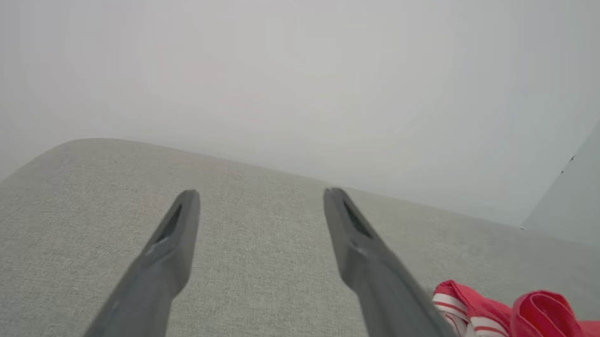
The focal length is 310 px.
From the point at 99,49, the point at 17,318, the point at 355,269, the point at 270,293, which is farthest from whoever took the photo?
the point at 99,49

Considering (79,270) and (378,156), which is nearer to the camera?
(79,270)

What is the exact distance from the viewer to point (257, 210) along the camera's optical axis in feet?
1.26

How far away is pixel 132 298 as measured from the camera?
2.61 inches

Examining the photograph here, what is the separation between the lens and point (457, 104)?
613mm

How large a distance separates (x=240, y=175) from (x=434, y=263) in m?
0.27

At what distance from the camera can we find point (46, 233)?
27.2cm

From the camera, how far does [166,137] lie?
618mm

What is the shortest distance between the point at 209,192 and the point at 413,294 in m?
0.35

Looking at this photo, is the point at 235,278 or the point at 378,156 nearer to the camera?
the point at 235,278

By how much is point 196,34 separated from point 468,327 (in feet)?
1.80

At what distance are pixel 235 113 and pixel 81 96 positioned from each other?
0.31 metres

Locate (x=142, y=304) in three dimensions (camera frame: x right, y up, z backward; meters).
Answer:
(-0.035, -0.030, -0.067)

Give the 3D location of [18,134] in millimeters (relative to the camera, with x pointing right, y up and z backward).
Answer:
(-610, 72, -602)

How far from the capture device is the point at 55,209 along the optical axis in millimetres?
302

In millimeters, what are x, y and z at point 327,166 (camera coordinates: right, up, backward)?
(56, 5, -668)

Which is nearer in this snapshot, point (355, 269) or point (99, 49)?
point (355, 269)

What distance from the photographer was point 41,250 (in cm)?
25.3

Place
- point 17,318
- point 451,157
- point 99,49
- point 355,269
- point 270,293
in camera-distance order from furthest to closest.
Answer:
point 451,157 → point 99,49 → point 270,293 → point 17,318 → point 355,269

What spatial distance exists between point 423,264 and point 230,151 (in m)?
0.41

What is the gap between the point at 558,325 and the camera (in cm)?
25.3

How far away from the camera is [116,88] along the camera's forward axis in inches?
22.14
